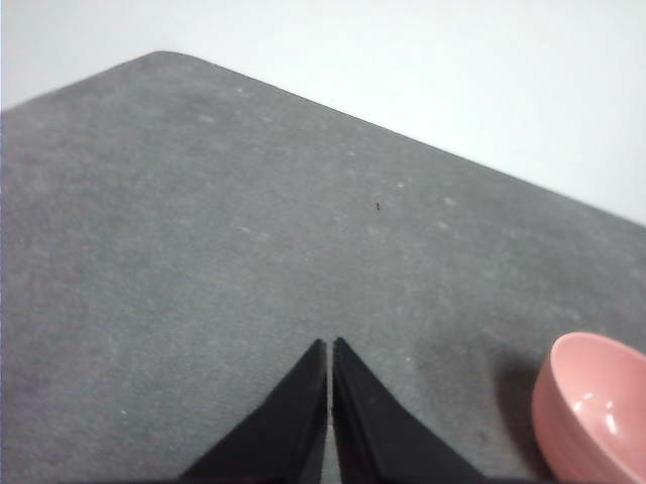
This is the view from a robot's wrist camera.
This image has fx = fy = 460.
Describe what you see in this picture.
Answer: A pink, rounded container sits on a dark grey surface with a pale background behind it, and black gripper fingers show at the bottom.
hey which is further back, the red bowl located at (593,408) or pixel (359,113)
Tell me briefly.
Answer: Pixel (359,113) is the farther one.
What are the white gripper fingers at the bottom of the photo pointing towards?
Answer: The gripper fingers are black, and they point towards the grey surface.
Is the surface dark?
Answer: Yes, it's dark grey.
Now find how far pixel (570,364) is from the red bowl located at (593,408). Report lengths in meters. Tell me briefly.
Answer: Roughly 0.039 meters.
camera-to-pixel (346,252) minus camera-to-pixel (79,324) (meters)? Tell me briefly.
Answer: About 0.145 meters.
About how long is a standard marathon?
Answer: A marathon is about 42 kilometres, or 26 miles, long.
